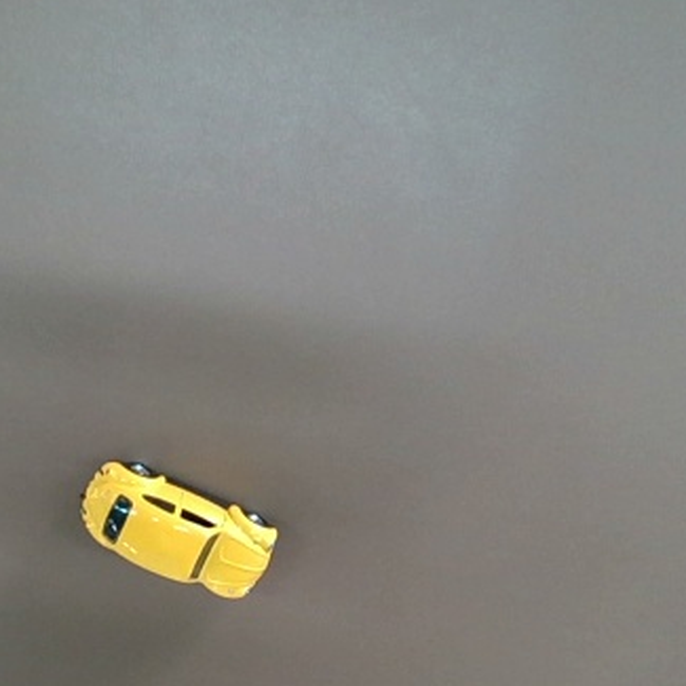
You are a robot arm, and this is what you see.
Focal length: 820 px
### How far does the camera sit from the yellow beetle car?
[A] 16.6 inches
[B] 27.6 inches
[A] 16.6 inches

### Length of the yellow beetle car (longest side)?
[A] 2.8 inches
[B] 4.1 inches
[B] 4.1 inches

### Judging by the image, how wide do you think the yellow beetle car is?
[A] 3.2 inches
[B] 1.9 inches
[B] 1.9 inches

